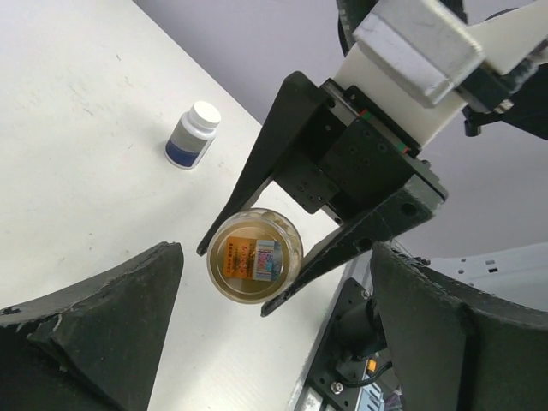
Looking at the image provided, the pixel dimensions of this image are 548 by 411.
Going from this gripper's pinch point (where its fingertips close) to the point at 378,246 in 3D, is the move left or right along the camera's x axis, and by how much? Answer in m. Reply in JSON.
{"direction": "right", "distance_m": 0.044}

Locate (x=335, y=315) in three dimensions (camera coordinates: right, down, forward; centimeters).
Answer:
(8.4, 14.7, 46.3)

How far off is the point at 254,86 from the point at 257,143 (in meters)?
0.533

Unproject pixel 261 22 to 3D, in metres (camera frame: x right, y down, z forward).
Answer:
(-0.024, -0.345, 0.617)

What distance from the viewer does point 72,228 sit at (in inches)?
12.99

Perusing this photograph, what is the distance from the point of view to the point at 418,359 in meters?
0.098

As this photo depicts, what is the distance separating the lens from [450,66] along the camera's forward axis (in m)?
0.115

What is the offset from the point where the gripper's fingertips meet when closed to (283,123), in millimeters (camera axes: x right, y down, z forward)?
(5, -63, 27)

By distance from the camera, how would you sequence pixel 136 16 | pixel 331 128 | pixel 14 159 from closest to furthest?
pixel 331 128 < pixel 14 159 < pixel 136 16

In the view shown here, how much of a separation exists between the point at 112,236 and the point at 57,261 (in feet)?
0.185

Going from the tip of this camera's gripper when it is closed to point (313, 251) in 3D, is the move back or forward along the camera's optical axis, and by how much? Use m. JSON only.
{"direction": "forward", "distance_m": 0.068}

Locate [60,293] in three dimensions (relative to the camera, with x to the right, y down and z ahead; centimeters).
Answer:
(-5.7, 2.2, 8.8)

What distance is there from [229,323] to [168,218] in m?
0.142

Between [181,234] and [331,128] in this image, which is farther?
[181,234]

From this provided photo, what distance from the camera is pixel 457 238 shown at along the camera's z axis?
2.162 feet

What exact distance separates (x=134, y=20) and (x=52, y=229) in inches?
18.56

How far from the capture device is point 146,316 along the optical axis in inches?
4.40

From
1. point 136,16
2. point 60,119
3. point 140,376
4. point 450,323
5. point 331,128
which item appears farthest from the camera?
point 136,16

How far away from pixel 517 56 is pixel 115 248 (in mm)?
350

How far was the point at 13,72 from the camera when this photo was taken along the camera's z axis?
39.4cm

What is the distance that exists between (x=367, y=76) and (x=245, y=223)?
9.5 cm

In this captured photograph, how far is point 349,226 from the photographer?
185mm

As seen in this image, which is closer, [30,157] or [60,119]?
[30,157]

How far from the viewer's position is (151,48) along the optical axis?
593mm

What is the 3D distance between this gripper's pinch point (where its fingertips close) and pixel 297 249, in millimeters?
28

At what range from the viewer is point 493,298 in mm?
86

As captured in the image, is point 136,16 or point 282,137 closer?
point 282,137
